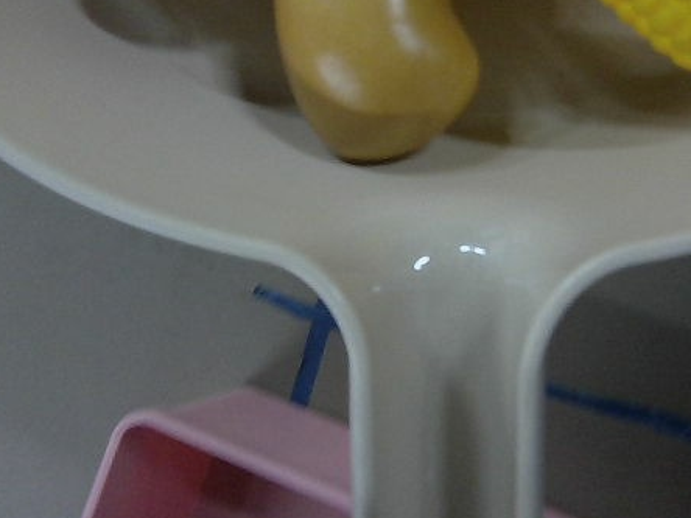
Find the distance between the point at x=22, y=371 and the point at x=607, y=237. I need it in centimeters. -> My estimate is 39.1cm.
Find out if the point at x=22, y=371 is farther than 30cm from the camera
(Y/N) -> Y
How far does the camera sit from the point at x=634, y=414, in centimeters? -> It's roughly 32.7cm from the lens.
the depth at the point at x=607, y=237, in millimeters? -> Approximately 111mm.
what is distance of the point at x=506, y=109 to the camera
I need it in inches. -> Somewhere near 6.3in.
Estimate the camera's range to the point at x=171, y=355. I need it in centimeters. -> It's 39.4cm away.
